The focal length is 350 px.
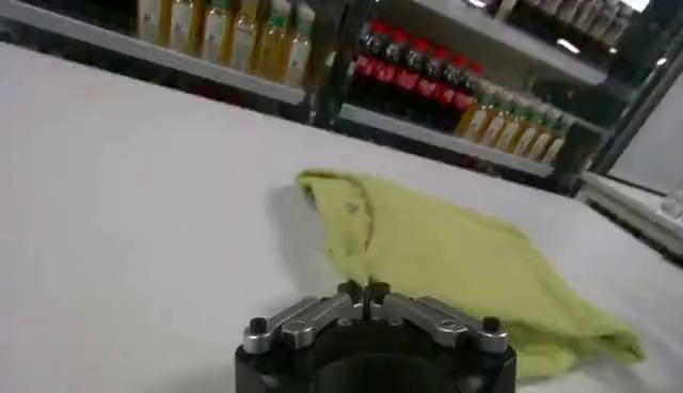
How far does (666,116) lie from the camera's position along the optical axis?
2.146 m

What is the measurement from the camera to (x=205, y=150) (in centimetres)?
34.5

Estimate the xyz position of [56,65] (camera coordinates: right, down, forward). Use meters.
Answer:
(-0.317, -0.150, 0.386)

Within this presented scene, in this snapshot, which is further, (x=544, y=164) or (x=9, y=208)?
(x=544, y=164)

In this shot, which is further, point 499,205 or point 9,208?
point 499,205

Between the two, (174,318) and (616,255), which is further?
(616,255)

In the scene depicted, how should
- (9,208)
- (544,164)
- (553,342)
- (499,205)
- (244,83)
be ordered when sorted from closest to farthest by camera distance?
(9,208), (553,342), (499,205), (244,83), (544,164)

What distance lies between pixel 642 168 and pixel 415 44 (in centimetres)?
216.6

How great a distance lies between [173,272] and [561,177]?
4.724ft

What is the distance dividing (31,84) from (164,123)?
0.118m

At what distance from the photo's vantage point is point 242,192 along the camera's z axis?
0.304 m

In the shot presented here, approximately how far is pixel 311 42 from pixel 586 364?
937 mm

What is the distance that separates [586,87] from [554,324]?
1.364 meters

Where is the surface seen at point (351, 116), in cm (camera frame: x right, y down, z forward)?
(2.7, -25.0, 104.8)

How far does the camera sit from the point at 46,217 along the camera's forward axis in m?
0.204

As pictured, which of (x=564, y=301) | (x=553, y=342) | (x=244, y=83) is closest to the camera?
(x=553, y=342)

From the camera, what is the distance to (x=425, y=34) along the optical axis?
1286mm

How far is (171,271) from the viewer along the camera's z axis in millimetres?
203

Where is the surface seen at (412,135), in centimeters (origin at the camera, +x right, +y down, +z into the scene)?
(22.6, -21.3, 113.7)

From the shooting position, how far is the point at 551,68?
58.26 inches

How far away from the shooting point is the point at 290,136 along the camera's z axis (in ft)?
1.511

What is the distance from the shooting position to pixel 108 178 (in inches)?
10.00

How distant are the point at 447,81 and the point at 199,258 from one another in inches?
41.50
